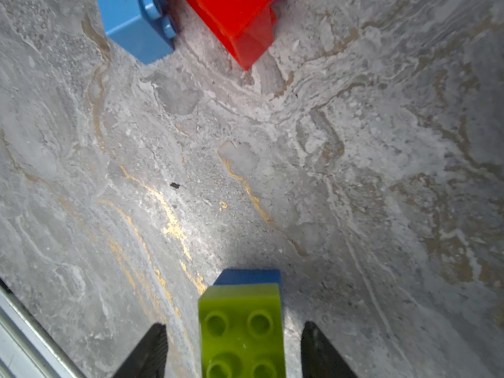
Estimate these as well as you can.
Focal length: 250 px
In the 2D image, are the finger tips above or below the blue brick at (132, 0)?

Below.

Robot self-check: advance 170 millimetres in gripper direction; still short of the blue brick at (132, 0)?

No.

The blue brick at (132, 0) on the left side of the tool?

Yes.

